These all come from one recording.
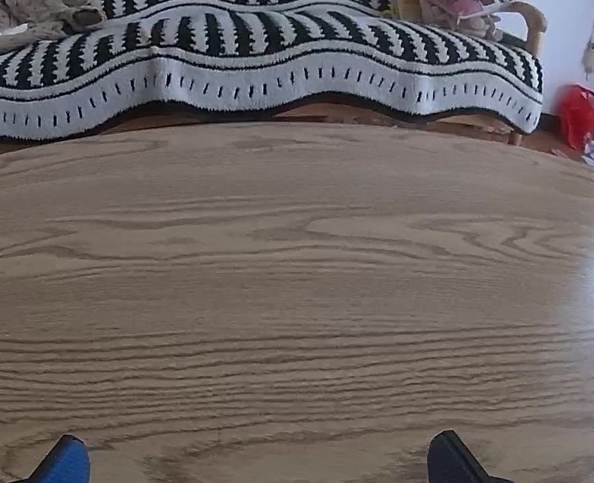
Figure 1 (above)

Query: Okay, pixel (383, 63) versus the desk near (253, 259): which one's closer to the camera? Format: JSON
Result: {"answer": "desk near (253, 259)"}
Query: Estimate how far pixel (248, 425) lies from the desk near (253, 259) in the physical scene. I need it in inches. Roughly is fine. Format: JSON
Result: {"answer_in": 5}
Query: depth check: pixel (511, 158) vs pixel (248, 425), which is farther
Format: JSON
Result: {"answer": "pixel (511, 158)"}
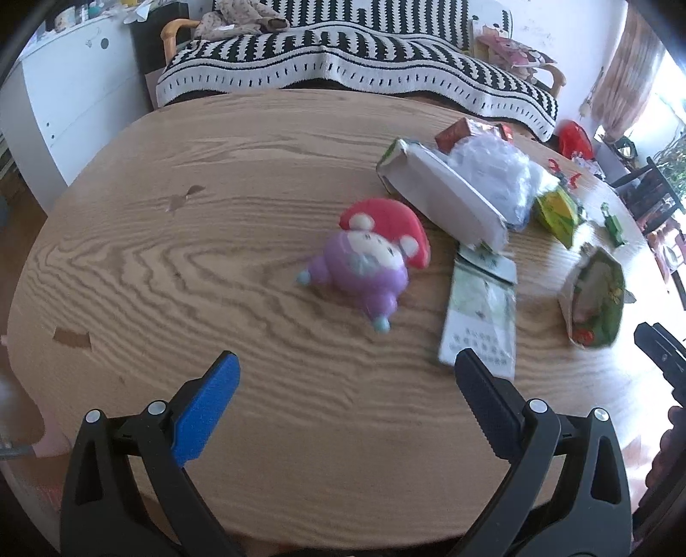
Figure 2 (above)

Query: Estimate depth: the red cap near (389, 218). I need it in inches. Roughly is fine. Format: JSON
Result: {"answer_in": 6}
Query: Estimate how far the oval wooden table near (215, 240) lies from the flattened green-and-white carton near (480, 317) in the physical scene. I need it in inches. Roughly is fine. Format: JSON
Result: {"answer_in": 8}
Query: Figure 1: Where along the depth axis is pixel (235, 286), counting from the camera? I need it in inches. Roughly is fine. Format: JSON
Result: {"answer_in": 10}
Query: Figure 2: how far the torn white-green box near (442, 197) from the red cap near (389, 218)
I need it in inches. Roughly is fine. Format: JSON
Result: {"answer_in": 2}
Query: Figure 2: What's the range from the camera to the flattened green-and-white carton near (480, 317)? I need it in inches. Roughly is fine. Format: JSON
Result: {"answer_in": 6}
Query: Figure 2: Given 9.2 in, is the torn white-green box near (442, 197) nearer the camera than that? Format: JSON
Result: {"answer": true}
